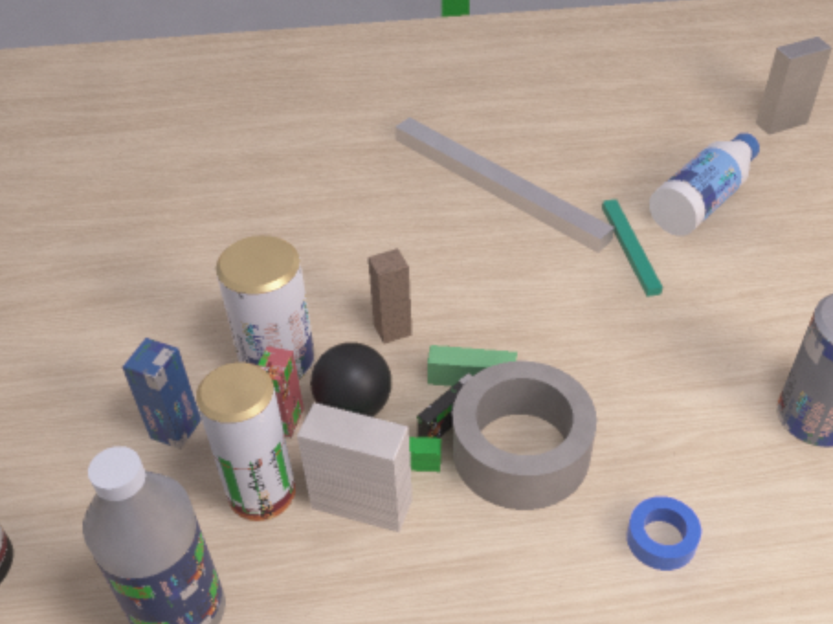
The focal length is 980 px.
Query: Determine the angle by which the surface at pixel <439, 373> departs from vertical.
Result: 1 degree
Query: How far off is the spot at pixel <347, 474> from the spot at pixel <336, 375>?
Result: 4 inches
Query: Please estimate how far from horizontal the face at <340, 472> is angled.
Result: 90 degrees
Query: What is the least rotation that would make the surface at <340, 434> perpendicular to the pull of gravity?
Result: 1 degree
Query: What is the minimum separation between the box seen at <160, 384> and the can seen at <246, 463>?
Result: 2 inches
